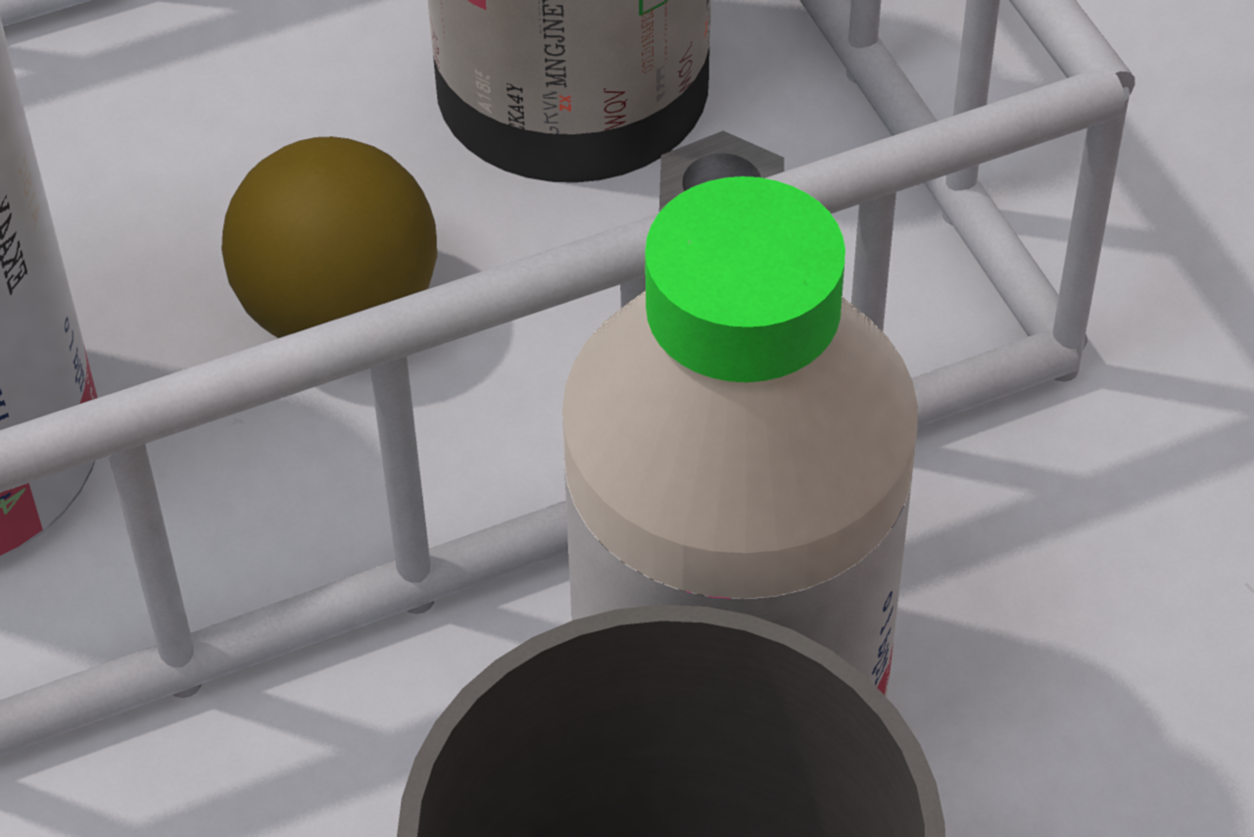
Can you tell how far the ball @ (326,234) is from the camera in centimetres? Return JSON.
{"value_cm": 54.0}
Assess if the bottle @ (744,430) is at a larger distance from the camera than pixel (1182,756). Return JSON.
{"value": false}
Distance of pixel (404,765) from camera < 20 centimeters? Return JSON.
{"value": false}
From the viewpoint of this shot, is pixel (352,12) under 150 centimeters away? Return JSON.
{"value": true}
How far back from the lens is pixel (279,648) in centimetres? Return JSON.
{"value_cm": 51.9}
Could you check which is nearer to the camera, pixel (877,223) or pixel (58,227)? Return JSON.
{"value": "pixel (877,223)"}
